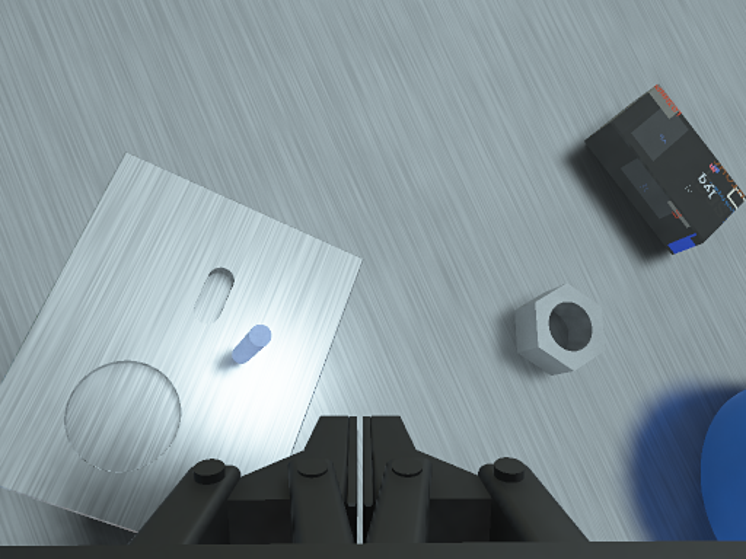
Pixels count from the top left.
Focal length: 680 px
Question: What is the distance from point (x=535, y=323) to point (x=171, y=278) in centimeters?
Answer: 14.4cm

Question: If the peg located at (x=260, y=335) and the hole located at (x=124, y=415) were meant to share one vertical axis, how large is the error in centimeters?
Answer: 4.1cm

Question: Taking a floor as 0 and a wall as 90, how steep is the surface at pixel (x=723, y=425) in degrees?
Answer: 79 degrees

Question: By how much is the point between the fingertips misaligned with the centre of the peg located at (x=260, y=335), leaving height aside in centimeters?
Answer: 3.5cm

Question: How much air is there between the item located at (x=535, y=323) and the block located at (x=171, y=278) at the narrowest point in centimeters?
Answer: 7.7cm

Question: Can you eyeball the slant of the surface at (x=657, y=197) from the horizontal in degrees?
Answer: 89 degrees

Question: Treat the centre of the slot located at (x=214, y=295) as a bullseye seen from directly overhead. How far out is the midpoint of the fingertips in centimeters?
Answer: 5.6cm

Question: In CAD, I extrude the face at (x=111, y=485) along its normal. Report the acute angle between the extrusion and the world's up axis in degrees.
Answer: 0 degrees

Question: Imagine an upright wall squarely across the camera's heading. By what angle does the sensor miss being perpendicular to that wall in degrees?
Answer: 23 degrees

